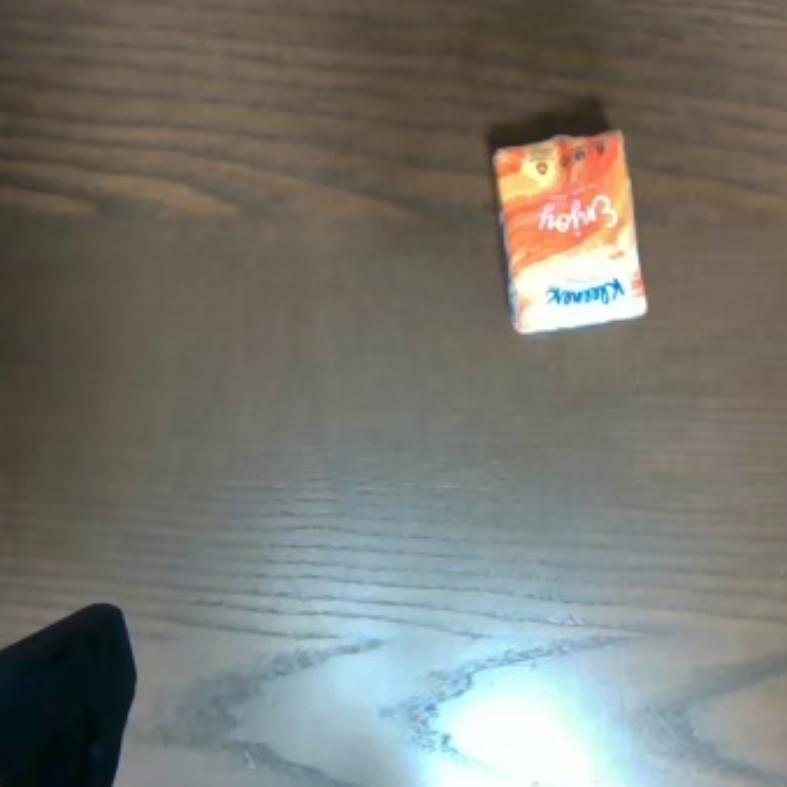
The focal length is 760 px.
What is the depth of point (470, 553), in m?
0.326
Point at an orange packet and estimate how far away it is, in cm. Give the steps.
Location: (562, 175)
Opposite edges: (556, 137), (580, 324)
Apparent span = √((580 - 556)² + (324 - 137)²) = 189 px
Actual span ≈ 7.5 cm
Depth = focal length · actual span / apparent span = 760 · 7.5 / 189 = 30.2 cm
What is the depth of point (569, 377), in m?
0.326
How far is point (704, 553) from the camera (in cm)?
33.1
